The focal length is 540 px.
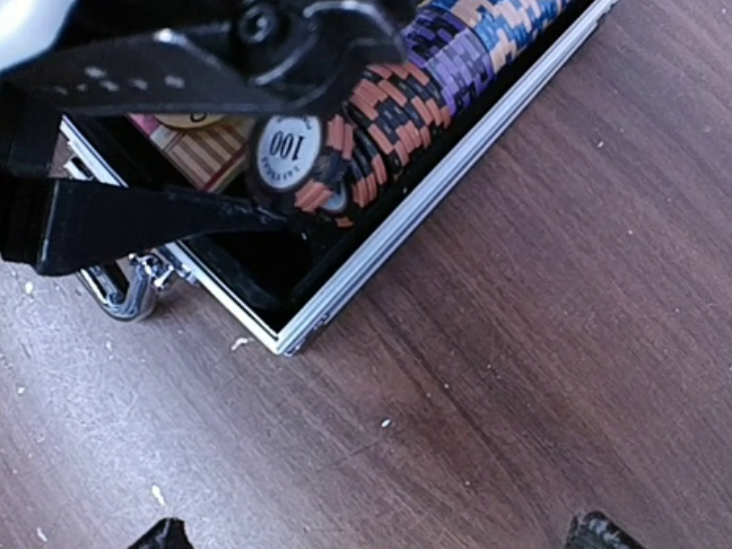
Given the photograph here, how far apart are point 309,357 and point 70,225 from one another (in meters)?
0.109

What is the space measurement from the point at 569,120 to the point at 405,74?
8.2 centimetres

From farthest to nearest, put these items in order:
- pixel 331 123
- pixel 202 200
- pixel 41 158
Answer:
pixel 331 123 → pixel 202 200 → pixel 41 158

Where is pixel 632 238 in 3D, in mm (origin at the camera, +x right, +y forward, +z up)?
(104, 191, 14)

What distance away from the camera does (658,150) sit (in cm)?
19.7

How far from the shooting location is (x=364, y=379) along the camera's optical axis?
187mm

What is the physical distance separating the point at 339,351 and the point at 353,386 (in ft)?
0.044

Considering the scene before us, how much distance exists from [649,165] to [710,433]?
11.2 centimetres

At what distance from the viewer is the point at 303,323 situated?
15.9cm

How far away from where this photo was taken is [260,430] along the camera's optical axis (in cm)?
18.6

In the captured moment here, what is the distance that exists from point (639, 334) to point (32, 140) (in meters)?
0.201

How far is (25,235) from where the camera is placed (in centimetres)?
10.1

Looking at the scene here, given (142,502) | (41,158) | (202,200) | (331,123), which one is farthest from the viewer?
(142,502)

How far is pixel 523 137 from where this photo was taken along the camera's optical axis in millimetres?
201

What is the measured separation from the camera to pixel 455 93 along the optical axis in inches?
6.56

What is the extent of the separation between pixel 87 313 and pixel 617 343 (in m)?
0.208

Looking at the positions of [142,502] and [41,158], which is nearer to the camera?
[41,158]

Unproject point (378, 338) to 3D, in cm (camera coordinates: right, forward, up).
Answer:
(0.4, 19.0, -2.3)

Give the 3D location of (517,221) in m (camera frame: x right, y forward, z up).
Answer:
(0.057, 0.195, 0.020)

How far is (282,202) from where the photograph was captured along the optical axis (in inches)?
6.11

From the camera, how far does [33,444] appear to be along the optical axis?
18.8 centimetres

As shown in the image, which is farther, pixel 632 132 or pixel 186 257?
pixel 632 132
